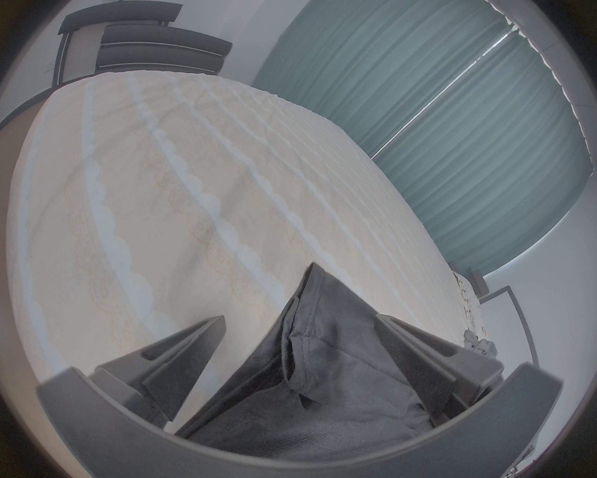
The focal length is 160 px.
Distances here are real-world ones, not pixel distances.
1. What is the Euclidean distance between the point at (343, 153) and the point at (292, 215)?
About 48.5 cm
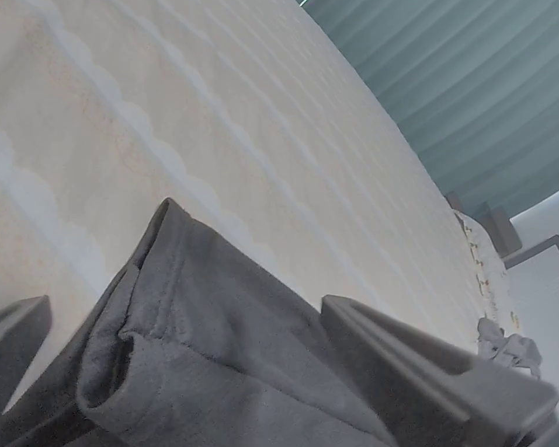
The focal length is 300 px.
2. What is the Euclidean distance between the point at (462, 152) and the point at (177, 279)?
About 183.6 cm
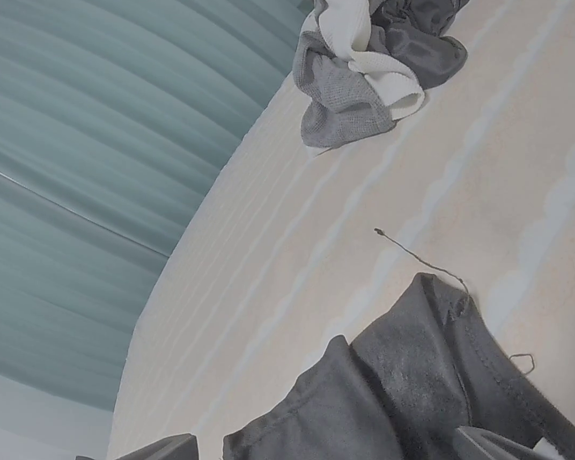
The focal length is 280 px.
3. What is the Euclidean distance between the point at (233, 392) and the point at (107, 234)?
About 159.3 cm
